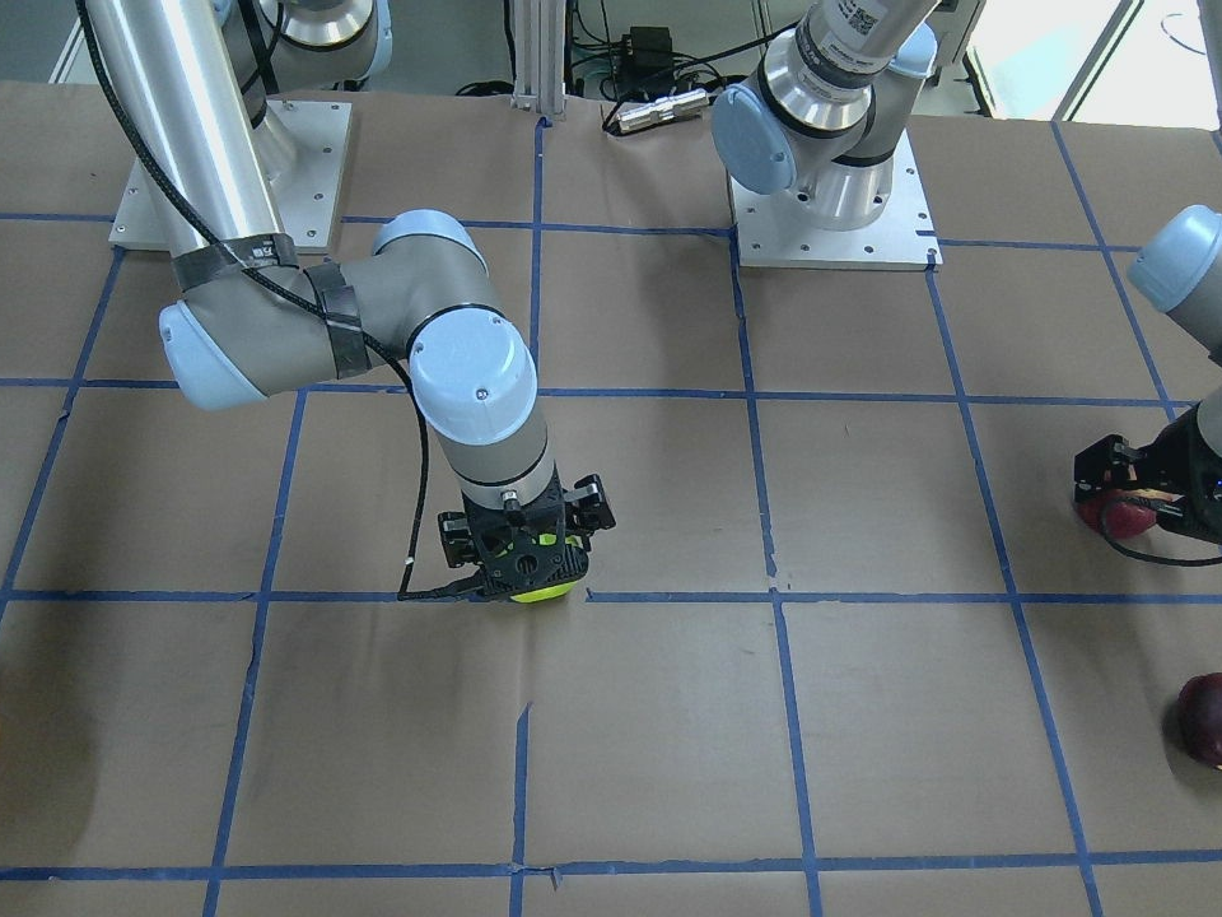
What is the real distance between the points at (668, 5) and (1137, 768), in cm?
221.7
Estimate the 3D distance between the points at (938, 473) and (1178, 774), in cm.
34.6
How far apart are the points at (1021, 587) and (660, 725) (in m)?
0.390
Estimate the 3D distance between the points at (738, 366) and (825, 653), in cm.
33.7
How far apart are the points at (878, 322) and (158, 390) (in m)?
0.809
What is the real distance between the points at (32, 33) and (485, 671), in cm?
261.7
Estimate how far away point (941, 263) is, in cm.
109.0
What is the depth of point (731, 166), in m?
0.957
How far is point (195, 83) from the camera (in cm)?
55.9
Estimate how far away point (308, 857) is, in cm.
73.3
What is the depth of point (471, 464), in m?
0.605
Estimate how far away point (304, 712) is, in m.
0.793
